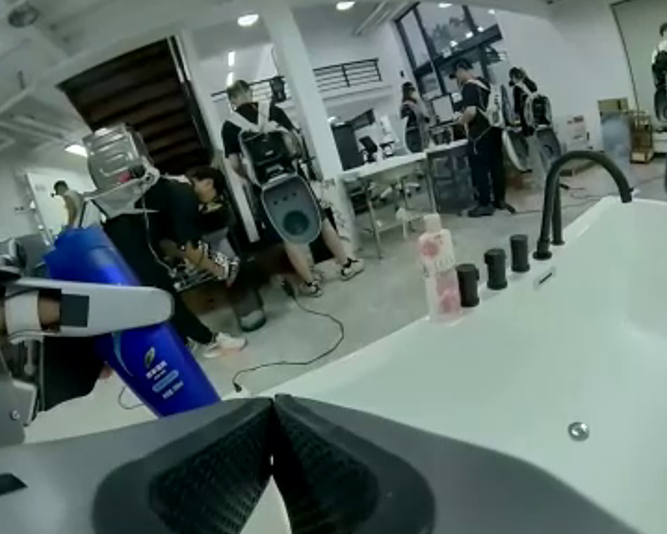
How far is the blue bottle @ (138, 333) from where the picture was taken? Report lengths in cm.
It's 16.0 centimetres away.

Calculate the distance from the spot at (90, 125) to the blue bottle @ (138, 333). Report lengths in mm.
That's roughly 3731 millimetres.

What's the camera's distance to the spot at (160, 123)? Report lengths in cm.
That's 276.4 centimetres.

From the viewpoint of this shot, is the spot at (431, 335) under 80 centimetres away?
Yep.

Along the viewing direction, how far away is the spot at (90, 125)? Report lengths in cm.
Estimated at 224.8 centimetres.

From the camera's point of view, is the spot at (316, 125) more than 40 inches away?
Yep.

